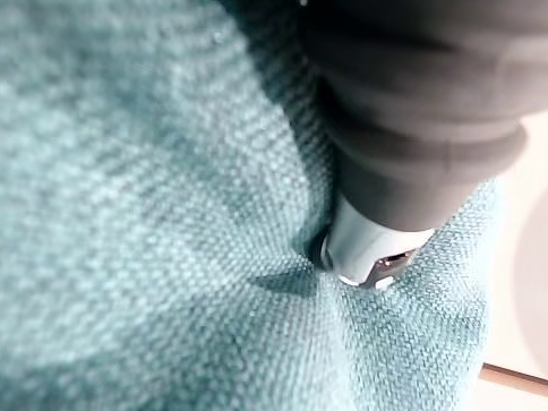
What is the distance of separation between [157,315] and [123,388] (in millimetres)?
13

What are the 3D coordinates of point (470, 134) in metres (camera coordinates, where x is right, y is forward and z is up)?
(0.035, 0.058, 0.013)

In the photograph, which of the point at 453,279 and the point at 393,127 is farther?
the point at 453,279

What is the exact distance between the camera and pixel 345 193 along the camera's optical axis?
0.247 feet

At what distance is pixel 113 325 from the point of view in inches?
2.51

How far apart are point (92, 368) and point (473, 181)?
7.8 centimetres

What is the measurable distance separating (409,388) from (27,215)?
100 mm

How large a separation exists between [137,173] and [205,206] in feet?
0.046

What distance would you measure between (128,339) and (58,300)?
0.014 metres

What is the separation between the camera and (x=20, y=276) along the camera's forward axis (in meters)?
0.056

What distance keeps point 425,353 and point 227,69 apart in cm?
9.5

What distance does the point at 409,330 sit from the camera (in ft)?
0.336

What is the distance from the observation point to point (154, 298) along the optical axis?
6.8cm

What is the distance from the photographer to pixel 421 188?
2.65 inches

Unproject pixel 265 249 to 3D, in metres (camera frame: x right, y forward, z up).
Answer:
(-0.002, 0.078, -0.010)

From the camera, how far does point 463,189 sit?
0.221 feet

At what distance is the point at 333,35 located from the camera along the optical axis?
5.6cm

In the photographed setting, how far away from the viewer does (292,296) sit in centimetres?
7.9

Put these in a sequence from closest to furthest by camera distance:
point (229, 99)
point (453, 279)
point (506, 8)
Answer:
point (506, 8) → point (229, 99) → point (453, 279)

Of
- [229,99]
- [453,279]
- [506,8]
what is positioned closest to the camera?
[506,8]

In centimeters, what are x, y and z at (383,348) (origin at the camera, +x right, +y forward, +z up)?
(3.2, 9.9, -4.2)

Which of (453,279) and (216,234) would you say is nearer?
(216,234)
